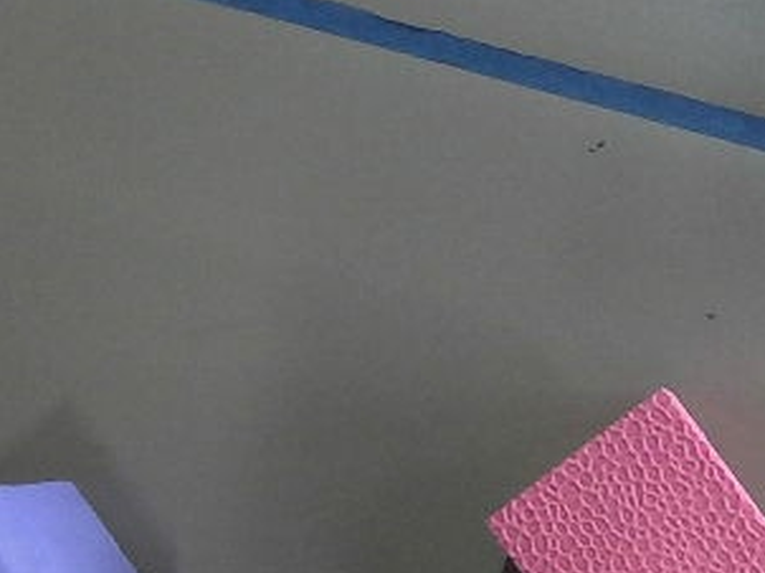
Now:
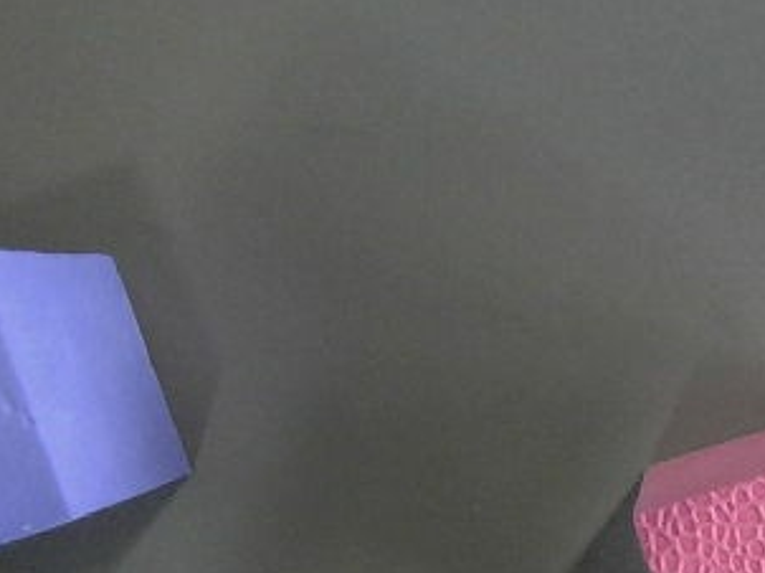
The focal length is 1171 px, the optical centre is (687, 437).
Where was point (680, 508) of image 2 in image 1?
[517, 502]
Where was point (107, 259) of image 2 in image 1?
[68, 484]
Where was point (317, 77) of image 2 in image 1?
[184, 295]
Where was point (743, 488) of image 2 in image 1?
[558, 470]
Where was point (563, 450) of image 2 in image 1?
[455, 512]
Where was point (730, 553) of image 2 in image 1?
[566, 523]
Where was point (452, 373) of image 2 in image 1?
[351, 482]
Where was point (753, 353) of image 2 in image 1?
[574, 387]
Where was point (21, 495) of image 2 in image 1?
out of view
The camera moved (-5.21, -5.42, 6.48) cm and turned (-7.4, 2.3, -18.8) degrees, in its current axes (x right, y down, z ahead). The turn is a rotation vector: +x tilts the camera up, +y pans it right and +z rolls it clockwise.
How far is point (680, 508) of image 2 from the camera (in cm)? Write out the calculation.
Same point in image 1: (517, 502)
Lens distortion: small
Corrected for the turn = (517, 502) rotated by (7.4, -2.3, 18.8) degrees = (481, 286)
Disparity in y = 286 - 508 = -222 px
Pixels from centre = 286 - 437 = -151 px
Depth = (focal length · move down - pixels from centre · move ahead) / disparity = (1171 · (-5.42) - (-151) · 6.48) / (-222) = (-6346.82 - (-978.48)) / (-222) = -5368.34 / (-222) = 24.2 cm
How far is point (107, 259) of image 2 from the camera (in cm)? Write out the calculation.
Same point in image 1: (68, 484)
Lens distortion: small
Corrected for the turn = (68, 484) rotated by (7.4, -2.3, 18.8) degrees = (41, 117)
Disparity in y = 117 - 259 = -142 px
Pixels from centre = 117 - 437 = -320 px
Depth = (focal length · move down - pixels from centre · move ahead) / disparity = (1171 · (-5.42) - (-320) · 6.48) / (-142) = (-6346.82 - (-2073.6)) / (-142) = -4273.22 / (-142) = 30.1 cm
